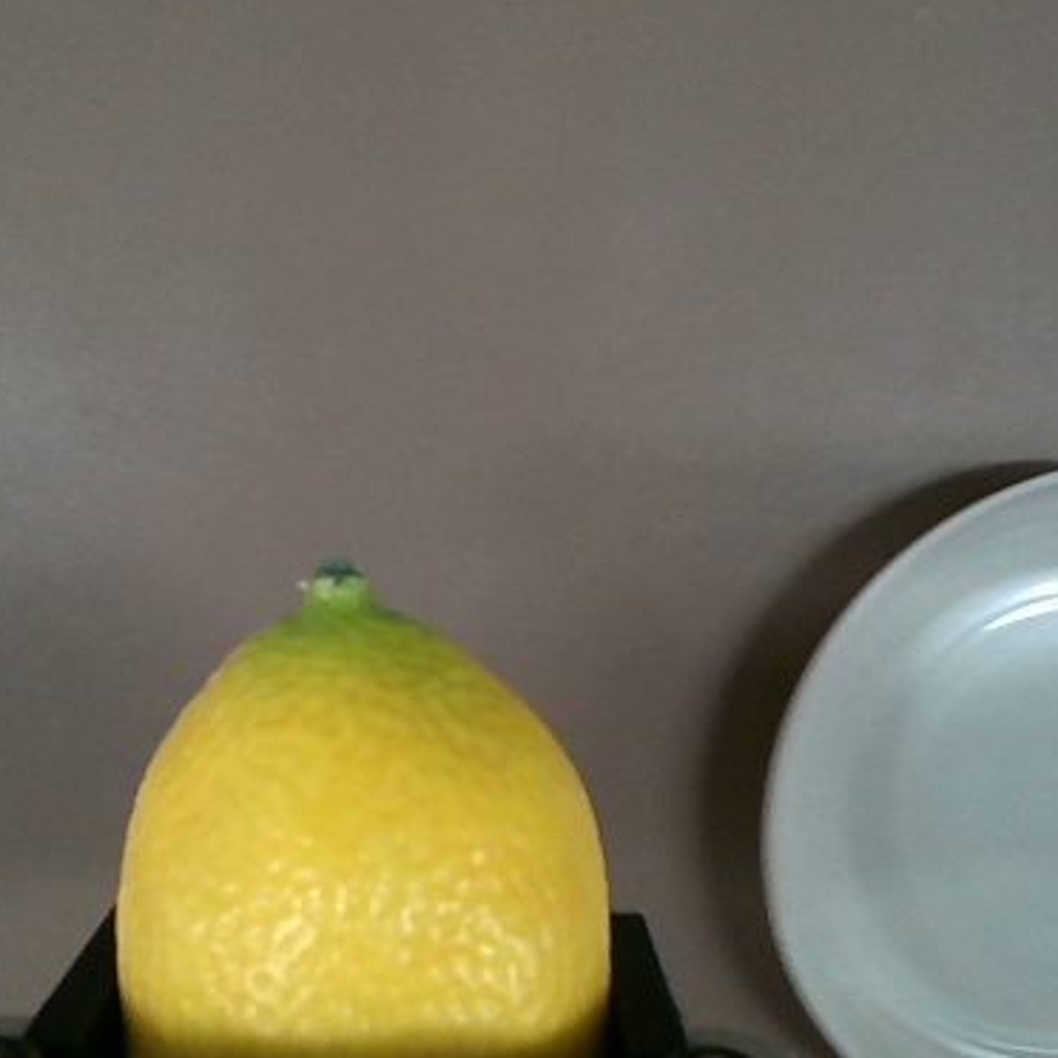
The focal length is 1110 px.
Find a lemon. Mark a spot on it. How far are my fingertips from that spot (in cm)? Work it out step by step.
Where the fingertips would meet: pixel (377, 991), depth ≈ 16.4 cm
Lemon: pixel (365, 897), depth ≈ 12.0 cm
Forward = object depth - fingertip depth = 12.0 - 16.4 = -4.4 cm
Right of the fingertips ≈ 0.1 cm
Down from the fingertips ≈ -2.7 cm
Distance = √(forward² + right² + down²) = √((-4.4)² + 0.1² + (-2.7)²) = 5.2 cm
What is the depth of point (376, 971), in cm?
11.8
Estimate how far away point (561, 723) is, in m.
0.32
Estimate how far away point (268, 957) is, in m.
0.12
